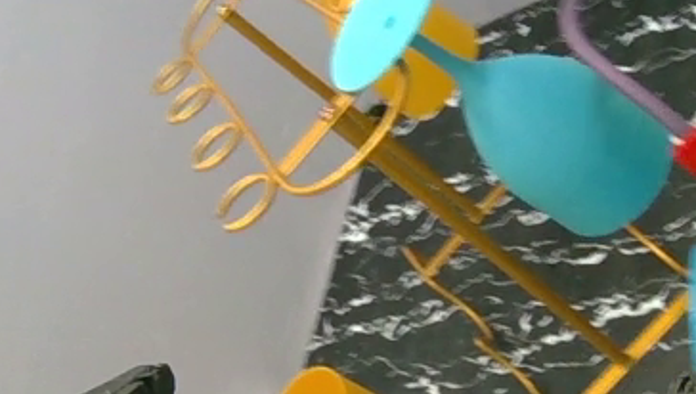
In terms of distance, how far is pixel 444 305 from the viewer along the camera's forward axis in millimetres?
783

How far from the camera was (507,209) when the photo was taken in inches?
30.90

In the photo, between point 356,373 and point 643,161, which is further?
point 356,373

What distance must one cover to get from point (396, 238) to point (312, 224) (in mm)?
119

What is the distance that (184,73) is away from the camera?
2.943 feet

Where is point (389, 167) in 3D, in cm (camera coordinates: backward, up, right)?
(-41.8, 1.4, 2.2)

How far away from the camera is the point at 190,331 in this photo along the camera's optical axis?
0.841 metres

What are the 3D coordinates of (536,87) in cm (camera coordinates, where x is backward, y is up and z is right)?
(-41.6, 5.5, 9.5)

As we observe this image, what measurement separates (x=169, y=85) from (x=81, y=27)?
98mm

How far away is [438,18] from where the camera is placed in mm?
615

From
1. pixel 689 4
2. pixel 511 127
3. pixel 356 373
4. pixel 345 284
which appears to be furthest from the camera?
pixel 345 284

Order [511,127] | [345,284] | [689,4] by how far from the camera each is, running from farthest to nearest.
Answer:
[345,284], [689,4], [511,127]

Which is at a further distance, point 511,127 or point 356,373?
point 356,373

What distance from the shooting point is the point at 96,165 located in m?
0.821

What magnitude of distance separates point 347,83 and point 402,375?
44.8 cm

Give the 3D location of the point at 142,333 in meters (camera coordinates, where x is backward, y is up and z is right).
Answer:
(-0.806, -0.133, -0.196)

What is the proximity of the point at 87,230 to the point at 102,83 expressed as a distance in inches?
5.85

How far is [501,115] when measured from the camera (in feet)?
1.363

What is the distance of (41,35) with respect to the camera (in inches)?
32.17

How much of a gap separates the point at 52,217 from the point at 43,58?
150mm

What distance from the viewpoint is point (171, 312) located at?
83.2 centimetres

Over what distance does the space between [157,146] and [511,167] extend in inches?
20.60
